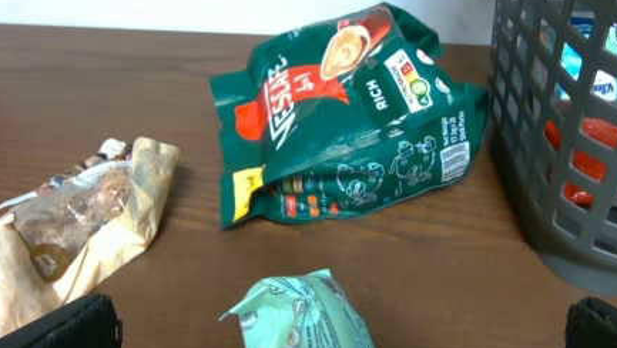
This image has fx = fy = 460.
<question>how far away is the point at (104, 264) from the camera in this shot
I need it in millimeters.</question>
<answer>305</answer>
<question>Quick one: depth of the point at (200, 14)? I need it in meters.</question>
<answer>0.610</answer>
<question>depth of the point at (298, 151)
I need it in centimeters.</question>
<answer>31.4</answer>
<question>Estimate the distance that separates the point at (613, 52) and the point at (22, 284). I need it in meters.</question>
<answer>0.317</answer>
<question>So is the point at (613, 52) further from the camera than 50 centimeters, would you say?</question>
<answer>No</answer>
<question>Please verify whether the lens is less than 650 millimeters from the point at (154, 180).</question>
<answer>Yes</answer>
